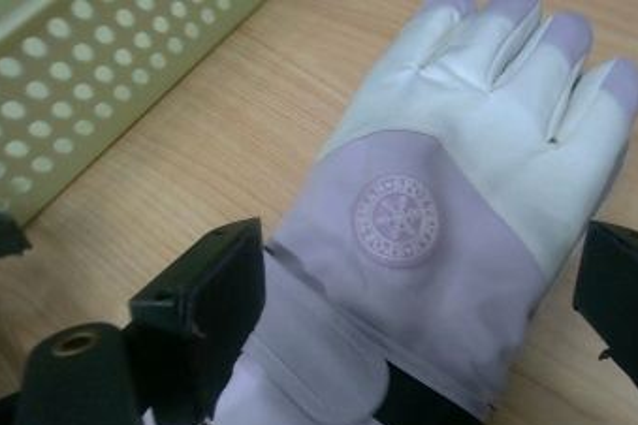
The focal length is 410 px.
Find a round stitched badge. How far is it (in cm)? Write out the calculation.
Pixel: (396, 217)
Opposite edges: (396, 175), (396, 266)
Apparent size = 266 - 175 = 91 px
Physical size ≈ 3.0 cm
Distance from the camera = focal length × physical size / apparent size = 410 × 3.0 / 91 = 13.5 cm
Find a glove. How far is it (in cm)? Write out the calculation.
Pixel: (428, 234)
Opposite edges: (306, 183), (535, 305)
Apparent size = √((535 - 306)² + (305 - 183)²) = 259 px
Physical size ≈ 8.9 cm
Distance from the camera = focal length × physical size / apparent size = 410 × 8.9 / 259 = 14.1 cm
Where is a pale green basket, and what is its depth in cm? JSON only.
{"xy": [85, 59], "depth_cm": 21.9}
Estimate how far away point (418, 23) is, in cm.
18.2
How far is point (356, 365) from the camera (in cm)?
12.3
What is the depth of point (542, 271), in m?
0.13
